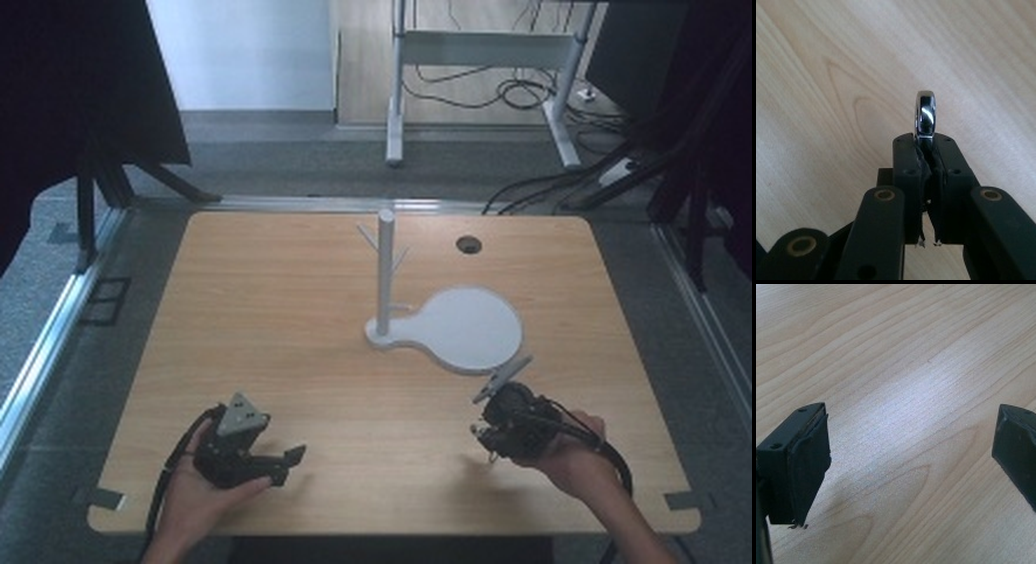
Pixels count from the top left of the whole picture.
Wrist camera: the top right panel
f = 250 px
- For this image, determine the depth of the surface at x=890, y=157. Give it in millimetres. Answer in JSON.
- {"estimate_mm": 152}
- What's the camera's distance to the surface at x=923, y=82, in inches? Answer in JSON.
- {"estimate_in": 6.1}
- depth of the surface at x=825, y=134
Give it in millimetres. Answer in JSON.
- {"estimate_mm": 153}
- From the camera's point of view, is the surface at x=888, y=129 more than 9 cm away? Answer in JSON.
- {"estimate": true}
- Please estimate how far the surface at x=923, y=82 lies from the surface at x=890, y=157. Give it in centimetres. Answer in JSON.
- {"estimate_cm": 4.9}
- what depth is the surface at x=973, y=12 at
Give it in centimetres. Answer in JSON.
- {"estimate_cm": 15.6}
